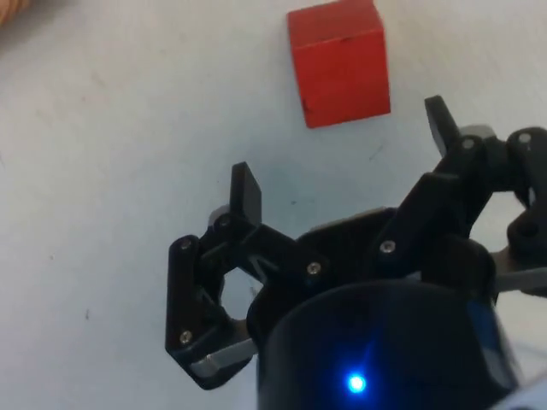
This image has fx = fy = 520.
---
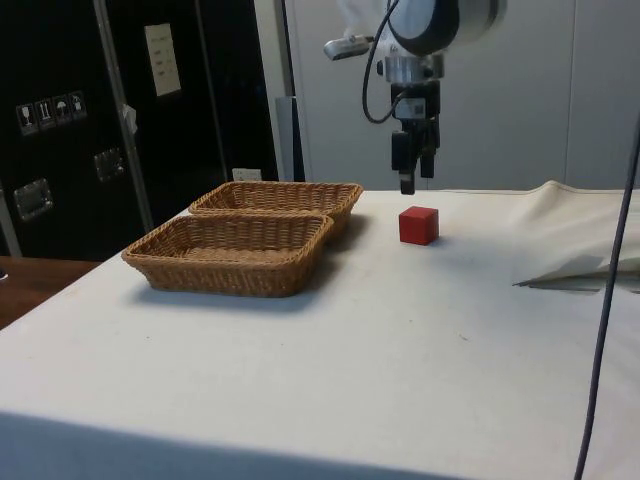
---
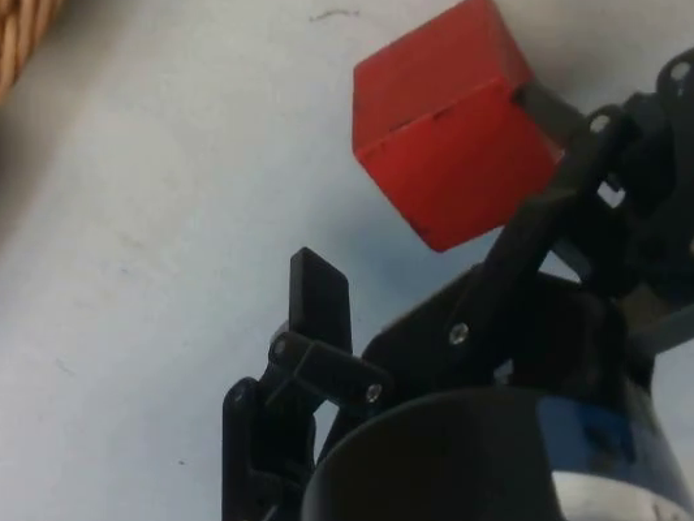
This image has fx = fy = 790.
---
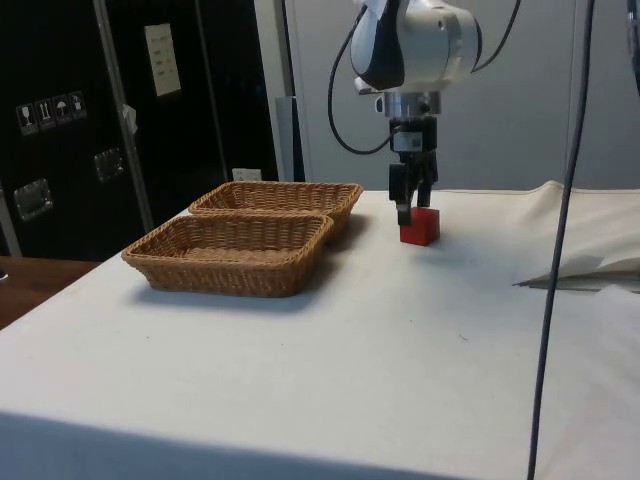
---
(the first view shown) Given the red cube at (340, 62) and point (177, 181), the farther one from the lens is point (177, 181).
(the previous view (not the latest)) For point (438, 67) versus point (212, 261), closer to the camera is point (438, 67).
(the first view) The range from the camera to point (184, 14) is 299 millimeters.
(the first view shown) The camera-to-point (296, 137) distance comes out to 354 millimeters.
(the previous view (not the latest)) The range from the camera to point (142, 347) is 372 millimeters.
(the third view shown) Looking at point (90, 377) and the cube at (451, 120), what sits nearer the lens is the cube at (451, 120).
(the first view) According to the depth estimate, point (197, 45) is 311 millimeters from the camera.
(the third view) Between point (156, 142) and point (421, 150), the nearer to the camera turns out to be point (421, 150).
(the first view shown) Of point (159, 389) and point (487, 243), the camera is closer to point (487, 243).
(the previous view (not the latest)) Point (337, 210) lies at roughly 311 millimeters from the camera.
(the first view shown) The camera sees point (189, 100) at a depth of 335 millimeters.
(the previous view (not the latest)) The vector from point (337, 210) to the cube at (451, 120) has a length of 101 millimeters.
